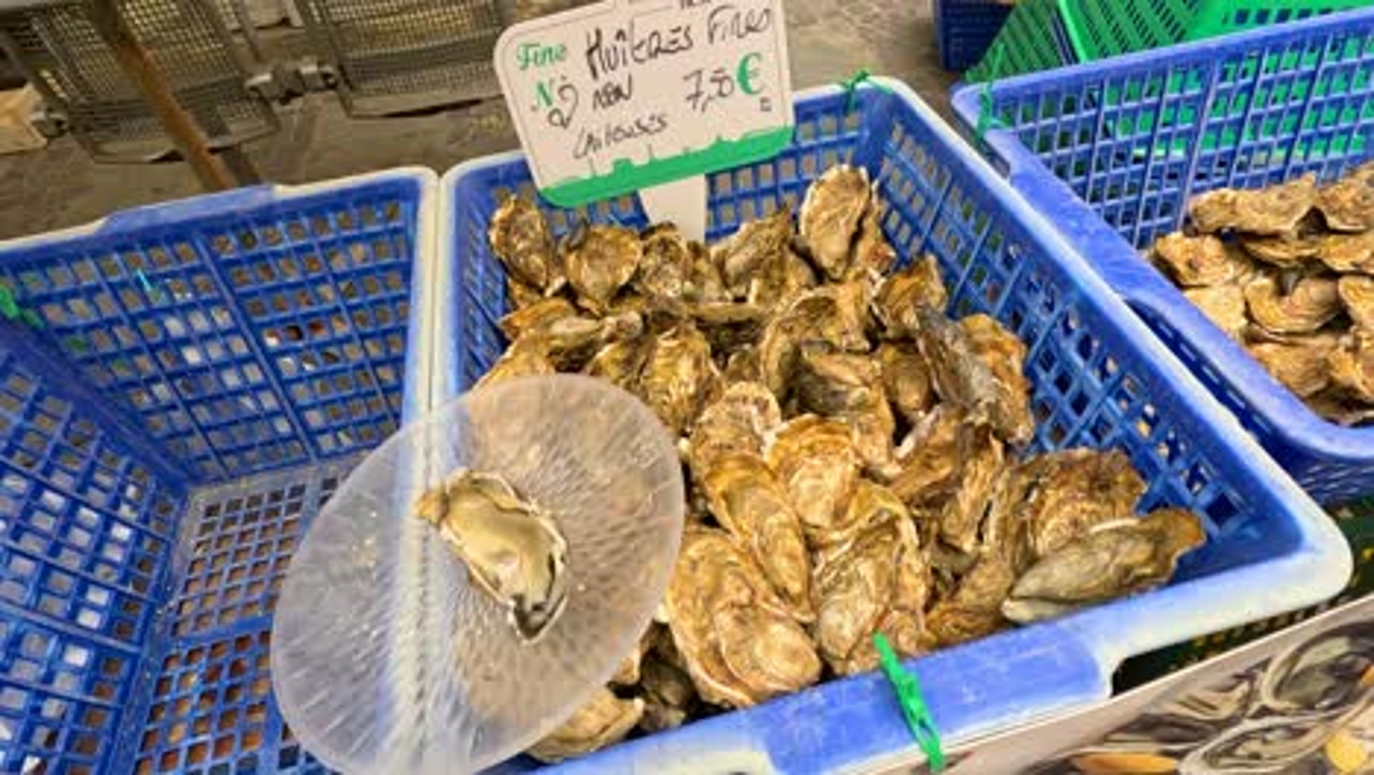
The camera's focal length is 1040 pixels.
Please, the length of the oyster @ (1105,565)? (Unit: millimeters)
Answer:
100 mm
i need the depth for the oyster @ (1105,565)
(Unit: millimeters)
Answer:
487 mm
